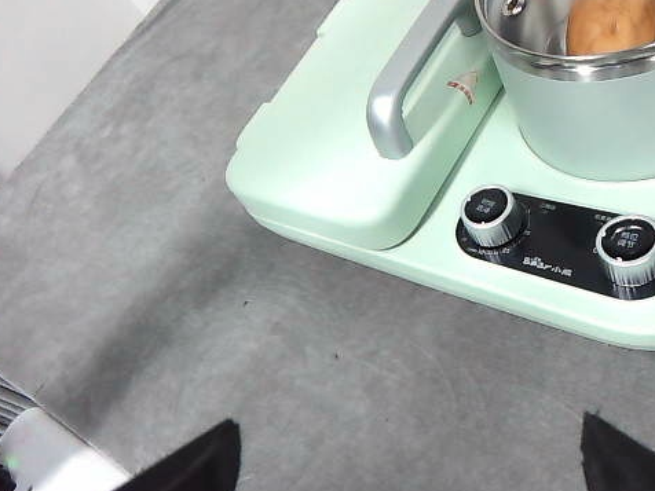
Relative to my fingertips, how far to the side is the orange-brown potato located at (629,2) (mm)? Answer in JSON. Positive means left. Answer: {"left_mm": -113}
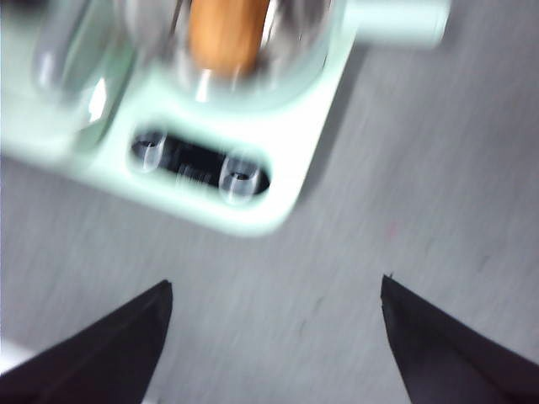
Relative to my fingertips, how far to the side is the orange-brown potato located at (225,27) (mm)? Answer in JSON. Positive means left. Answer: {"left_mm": 37}
